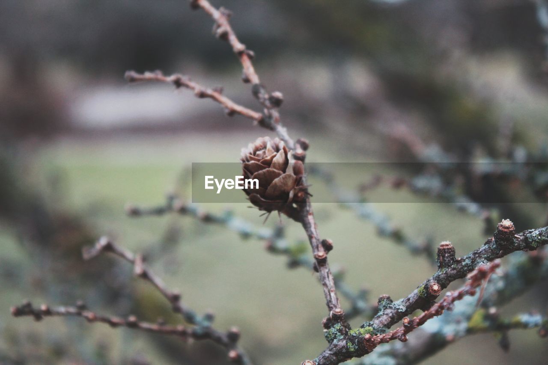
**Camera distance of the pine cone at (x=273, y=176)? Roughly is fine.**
I'd estimate 225 mm.

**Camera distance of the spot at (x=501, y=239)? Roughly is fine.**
I'd estimate 203 mm.

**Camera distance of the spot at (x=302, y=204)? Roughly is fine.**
I'd estimate 235 mm.

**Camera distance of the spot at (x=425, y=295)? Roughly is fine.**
I'd estimate 210 mm.

